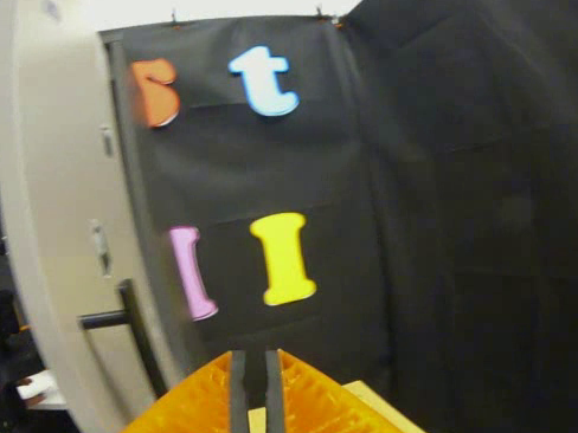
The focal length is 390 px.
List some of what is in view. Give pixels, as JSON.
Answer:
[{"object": "pale cabinet door", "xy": [55, 207]}]

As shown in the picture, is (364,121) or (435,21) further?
(364,121)

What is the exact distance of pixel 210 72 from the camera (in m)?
1.037

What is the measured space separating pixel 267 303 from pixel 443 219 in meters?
0.545

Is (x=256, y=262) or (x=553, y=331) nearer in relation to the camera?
(x=553, y=331)

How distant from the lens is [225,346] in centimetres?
99.5

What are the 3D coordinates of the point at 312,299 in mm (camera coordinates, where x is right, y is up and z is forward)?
(71, -280, 1096)

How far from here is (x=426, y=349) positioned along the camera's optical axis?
3.438 feet

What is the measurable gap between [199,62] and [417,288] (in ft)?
3.296

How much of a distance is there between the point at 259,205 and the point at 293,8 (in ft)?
2.769

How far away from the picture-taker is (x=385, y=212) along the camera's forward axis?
114.9 cm

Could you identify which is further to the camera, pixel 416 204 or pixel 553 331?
pixel 416 204

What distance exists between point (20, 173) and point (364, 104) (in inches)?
44.69

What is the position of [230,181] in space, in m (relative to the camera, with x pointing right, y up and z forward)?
(-0.161, 0.108, 1.030)

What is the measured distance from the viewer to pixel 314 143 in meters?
1.131

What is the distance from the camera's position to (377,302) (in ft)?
3.836

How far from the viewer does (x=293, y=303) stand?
107.5cm

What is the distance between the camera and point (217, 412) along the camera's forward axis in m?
0.098
